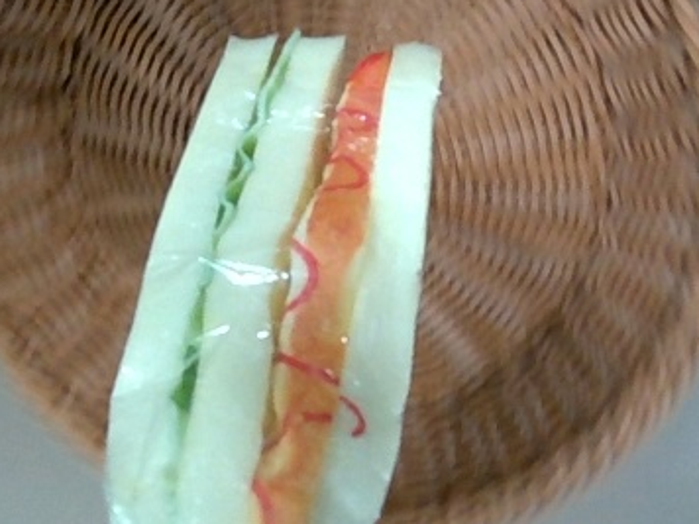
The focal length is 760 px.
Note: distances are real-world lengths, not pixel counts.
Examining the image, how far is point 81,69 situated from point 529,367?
217 mm

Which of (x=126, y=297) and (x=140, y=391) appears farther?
(x=126, y=297)

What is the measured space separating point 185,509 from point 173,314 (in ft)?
0.10

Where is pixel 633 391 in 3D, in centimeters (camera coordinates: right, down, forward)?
(9.9, 4.5, 26.9)

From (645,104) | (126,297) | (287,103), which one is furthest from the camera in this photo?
(126,297)

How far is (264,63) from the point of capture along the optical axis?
15.9 centimetres

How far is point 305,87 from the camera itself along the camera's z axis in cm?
15.3

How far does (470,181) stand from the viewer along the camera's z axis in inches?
11.56

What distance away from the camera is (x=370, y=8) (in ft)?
0.91

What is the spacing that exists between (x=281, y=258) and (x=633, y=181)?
0.611 feet

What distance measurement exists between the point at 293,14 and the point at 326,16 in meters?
0.01

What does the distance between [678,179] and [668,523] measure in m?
0.18

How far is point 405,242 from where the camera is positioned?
0.14 meters

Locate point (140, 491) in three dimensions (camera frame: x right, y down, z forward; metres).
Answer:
(-0.031, 0.034, 0.115)

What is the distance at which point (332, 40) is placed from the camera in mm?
161

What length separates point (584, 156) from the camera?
28.6 centimetres

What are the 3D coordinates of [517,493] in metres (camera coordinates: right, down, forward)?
(0.064, 0.088, 0.294)

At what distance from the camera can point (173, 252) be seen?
0.444 ft

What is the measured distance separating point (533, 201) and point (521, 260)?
2.5 cm

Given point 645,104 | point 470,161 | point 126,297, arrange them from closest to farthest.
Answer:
point 645,104 < point 470,161 < point 126,297

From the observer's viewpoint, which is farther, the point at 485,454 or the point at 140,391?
the point at 485,454

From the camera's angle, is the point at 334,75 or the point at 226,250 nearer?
the point at 226,250

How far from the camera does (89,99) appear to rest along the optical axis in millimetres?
305
